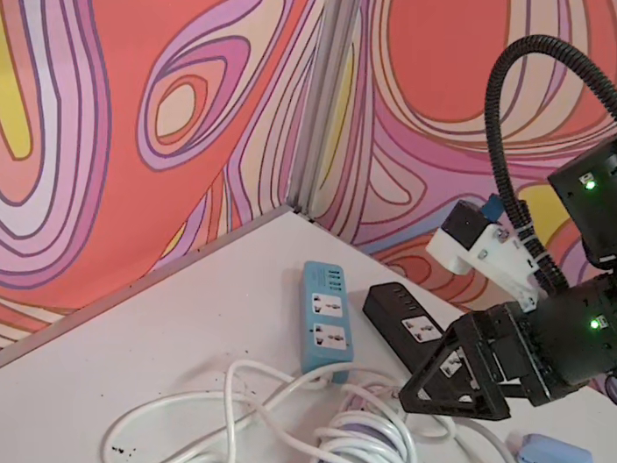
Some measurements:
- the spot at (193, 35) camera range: 636mm.
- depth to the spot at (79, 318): 627mm.
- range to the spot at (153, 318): 636mm.
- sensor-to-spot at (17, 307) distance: 572mm.
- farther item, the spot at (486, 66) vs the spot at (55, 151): The spot at (486, 66).
